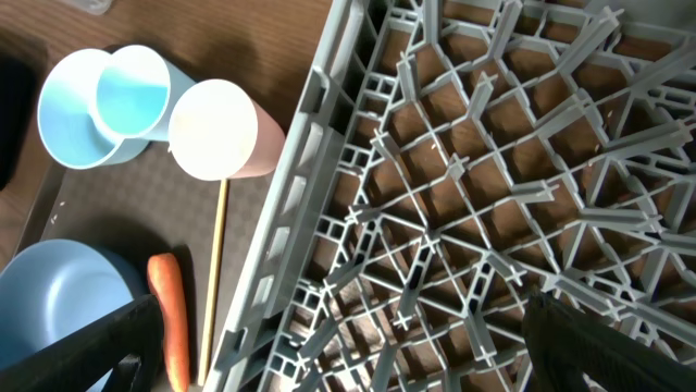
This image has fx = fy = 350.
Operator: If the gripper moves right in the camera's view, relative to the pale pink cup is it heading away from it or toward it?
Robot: away from it
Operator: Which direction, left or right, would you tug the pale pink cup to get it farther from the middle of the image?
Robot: left
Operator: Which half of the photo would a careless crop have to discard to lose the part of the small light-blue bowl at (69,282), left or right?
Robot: left
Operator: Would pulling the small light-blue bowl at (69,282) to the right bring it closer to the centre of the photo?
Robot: yes
